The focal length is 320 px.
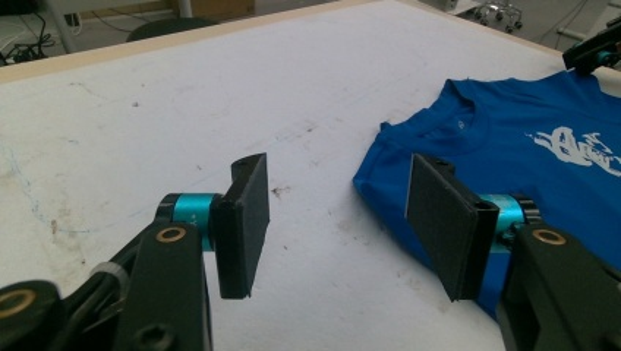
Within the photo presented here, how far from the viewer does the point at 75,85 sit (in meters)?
0.28

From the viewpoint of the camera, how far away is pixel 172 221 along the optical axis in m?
0.08

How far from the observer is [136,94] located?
11.14 inches

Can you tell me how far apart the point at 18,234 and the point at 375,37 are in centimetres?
43.1

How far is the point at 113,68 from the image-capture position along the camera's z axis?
1.025 ft

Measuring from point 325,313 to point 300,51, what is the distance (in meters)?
0.31

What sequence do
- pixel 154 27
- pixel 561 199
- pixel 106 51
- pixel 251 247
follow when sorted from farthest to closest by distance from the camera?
1. pixel 154 27
2. pixel 106 51
3. pixel 561 199
4. pixel 251 247

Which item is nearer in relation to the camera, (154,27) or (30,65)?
(30,65)

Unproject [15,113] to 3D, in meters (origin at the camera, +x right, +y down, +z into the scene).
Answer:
(-0.231, -0.049, 0.247)

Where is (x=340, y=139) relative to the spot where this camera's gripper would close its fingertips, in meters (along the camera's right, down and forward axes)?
(0.015, -0.032, 0.153)

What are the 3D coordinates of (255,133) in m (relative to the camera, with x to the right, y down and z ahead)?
(-0.045, -0.034, 0.258)

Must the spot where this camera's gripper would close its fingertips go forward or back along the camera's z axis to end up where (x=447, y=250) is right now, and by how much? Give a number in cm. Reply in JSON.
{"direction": "back", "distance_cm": 2.5}

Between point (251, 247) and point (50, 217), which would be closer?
point (251, 247)

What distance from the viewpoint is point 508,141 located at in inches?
11.14

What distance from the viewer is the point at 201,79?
0.31m

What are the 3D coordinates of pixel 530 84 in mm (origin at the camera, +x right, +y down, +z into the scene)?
(252, -105, 361)

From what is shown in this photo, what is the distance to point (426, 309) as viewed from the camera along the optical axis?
0.17 meters

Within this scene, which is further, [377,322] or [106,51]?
[106,51]

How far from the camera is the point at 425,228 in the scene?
10.0 cm

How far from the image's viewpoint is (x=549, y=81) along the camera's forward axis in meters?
0.38

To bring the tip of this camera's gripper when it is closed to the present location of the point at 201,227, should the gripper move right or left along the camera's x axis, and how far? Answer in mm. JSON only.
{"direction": "left", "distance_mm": 38}

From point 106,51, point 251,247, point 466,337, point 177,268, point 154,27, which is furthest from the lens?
point 154,27

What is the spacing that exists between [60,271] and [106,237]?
0.03m

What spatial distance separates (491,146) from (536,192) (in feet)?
0.18

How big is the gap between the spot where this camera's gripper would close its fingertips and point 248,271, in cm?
4.5

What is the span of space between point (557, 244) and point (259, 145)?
20.6 centimetres

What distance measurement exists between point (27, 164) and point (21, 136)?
1.40 inches
